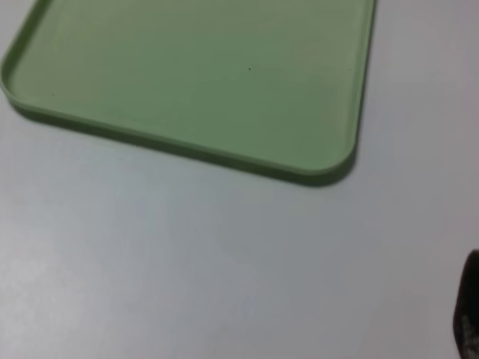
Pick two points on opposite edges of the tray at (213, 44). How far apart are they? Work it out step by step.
Real size ≈ 27.3 cm
Opposite edges: (31, 13), (366, 57)
Size in the image = sqrt((366 - 31)^2 + (57 - 13)^2) = 338 px
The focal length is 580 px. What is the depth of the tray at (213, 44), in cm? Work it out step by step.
Depth = focal length * real size / size in the image = 580 * 27.3 / 338 = 46.8 cm
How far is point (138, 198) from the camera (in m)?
0.398
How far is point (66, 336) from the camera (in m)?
0.346
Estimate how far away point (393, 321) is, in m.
0.362
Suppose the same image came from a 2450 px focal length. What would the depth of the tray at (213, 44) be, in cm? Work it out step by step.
Depth = focal length * real size / size in the image = 2450 * 27.3 / 338 = 197.9 cm
